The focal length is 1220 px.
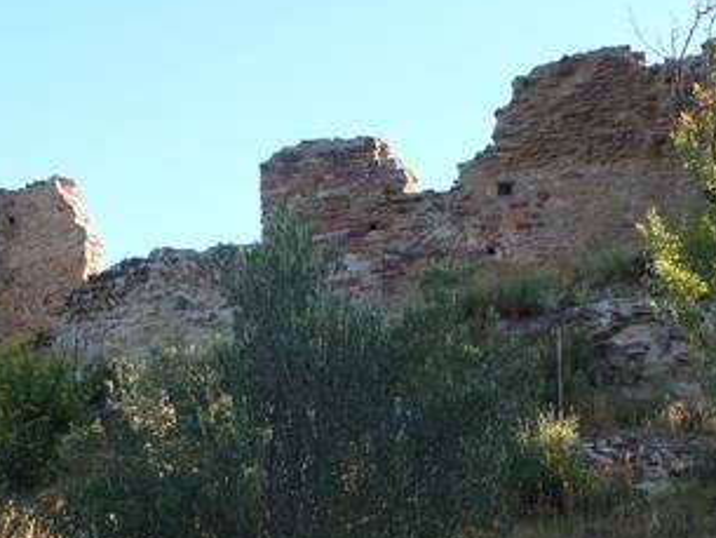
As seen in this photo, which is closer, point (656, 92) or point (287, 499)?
point (287, 499)

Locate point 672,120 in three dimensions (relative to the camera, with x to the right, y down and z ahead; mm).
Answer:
(3744, -1763, 14700)

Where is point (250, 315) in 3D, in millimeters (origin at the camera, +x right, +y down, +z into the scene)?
(-484, 210, 5446)

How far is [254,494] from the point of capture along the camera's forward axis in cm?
487

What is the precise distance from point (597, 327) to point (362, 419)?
24.1ft

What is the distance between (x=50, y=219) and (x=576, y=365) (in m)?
10.5

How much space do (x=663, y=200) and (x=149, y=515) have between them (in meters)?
11.5

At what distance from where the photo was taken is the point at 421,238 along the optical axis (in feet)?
51.0

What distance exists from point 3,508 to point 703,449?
17.6 ft

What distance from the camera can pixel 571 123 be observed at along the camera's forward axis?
15.7 metres

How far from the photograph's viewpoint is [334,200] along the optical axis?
15891 millimetres

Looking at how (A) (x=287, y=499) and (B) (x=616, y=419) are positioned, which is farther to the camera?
(B) (x=616, y=419)

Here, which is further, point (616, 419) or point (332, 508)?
point (616, 419)

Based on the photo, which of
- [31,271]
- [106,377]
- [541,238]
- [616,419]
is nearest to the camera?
[616,419]

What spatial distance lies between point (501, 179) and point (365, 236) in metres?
1.89

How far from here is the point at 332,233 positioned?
1564 cm

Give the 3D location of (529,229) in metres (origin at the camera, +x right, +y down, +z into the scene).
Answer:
(2.16, -0.50, 15.51)

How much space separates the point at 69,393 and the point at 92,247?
24.8 feet

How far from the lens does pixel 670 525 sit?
25.7 feet

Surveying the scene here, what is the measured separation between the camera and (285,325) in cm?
531

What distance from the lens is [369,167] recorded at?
15.9m

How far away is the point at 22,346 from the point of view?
44.6 feet

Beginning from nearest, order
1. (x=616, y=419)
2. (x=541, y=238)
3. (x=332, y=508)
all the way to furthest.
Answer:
1. (x=332, y=508)
2. (x=616, y=419)
3. (x=541, y=238)
